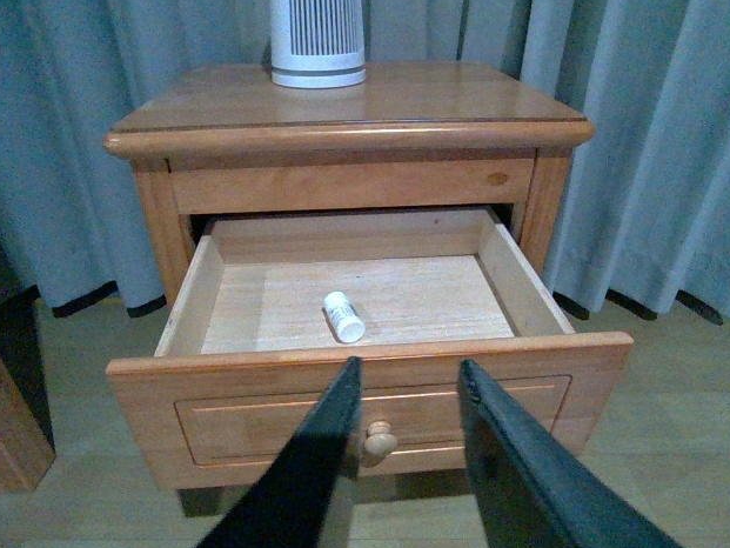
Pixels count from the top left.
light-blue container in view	No
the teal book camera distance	Teal book not visible
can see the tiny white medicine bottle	Yes
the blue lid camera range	Not in the image
